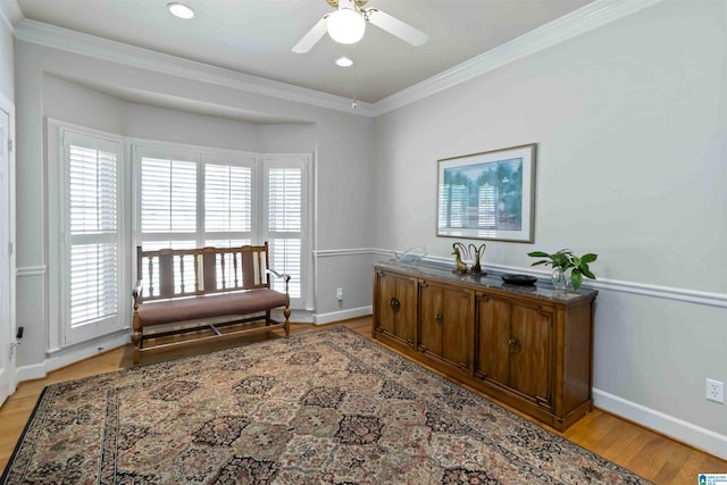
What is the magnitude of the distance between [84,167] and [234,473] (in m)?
3.06

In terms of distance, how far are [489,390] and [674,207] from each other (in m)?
1.74

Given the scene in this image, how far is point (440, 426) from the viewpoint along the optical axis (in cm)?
227

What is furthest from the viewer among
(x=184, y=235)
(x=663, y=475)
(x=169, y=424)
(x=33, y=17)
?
(x=184, y=235)

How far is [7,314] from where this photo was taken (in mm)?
2629

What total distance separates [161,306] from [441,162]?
3.15 metres

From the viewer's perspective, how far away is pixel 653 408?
2322 millimetres

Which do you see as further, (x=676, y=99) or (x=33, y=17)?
(x=33, y=17)

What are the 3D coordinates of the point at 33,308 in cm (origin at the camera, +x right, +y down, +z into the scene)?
(-273, 54, 294)

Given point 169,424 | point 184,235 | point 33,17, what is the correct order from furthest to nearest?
point 184,235 → point 33,17 → point 169,424

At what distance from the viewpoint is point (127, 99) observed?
3.65 metres

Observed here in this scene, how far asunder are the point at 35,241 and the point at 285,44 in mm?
2650

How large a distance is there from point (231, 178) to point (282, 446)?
3.26 metres

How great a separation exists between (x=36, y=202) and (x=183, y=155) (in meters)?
1.48

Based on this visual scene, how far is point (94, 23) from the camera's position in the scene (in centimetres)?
283

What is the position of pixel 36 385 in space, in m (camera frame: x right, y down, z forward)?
(-2.59, 1.14, 2.82)

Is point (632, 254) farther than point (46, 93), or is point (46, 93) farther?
point (46, 93)

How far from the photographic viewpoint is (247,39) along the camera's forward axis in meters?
3.03

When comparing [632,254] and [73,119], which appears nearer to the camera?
[632,254]

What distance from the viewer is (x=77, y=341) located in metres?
3.29

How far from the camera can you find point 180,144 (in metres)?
4.04

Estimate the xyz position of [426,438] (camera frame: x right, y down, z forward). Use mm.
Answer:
(380, 1184, 2141)

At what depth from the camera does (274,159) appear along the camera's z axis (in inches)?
180
